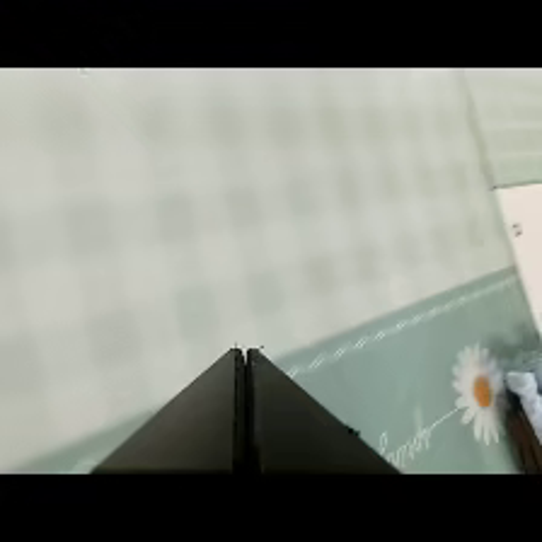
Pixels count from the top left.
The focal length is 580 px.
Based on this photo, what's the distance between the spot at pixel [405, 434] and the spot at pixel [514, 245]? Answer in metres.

around 0.362 m

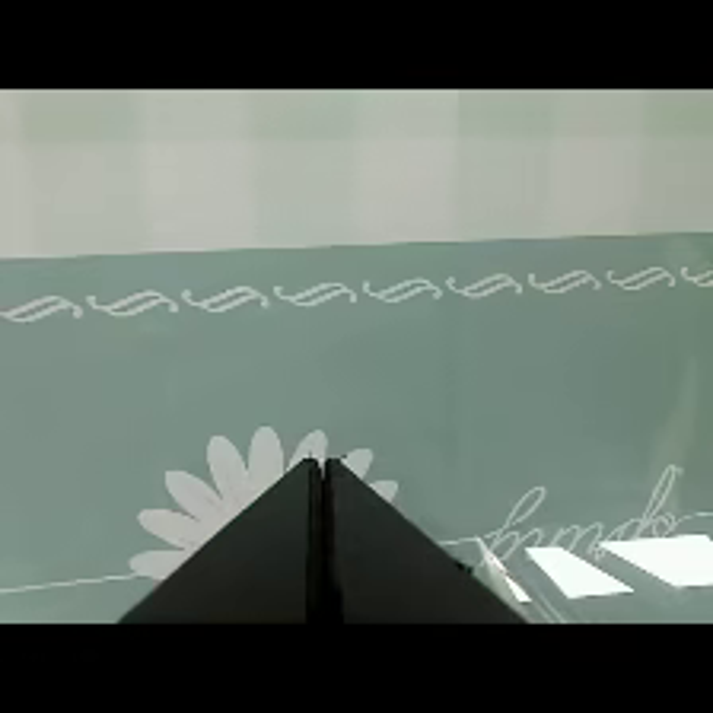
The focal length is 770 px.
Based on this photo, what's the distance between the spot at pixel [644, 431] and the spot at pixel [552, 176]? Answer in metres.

around 0.123 m

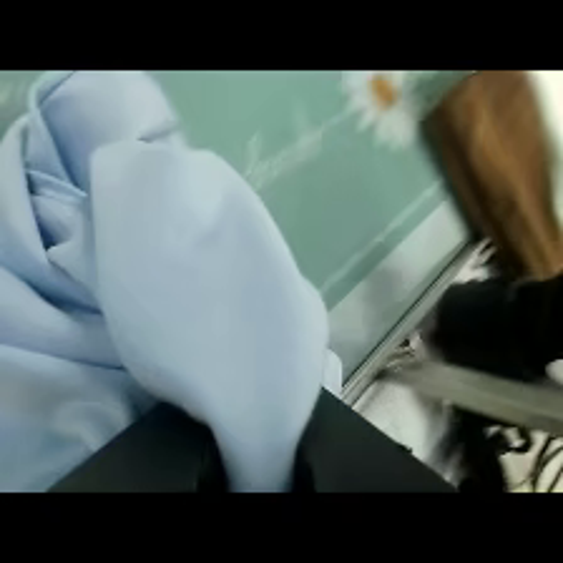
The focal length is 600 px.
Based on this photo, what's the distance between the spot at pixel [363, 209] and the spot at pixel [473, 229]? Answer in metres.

around 0.179 m

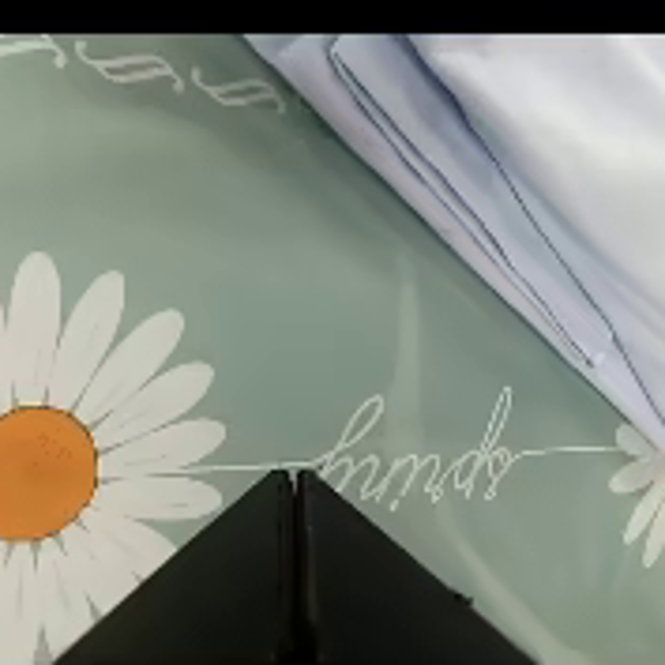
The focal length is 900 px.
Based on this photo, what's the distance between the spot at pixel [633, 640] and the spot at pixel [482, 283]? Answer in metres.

around 0.193 m

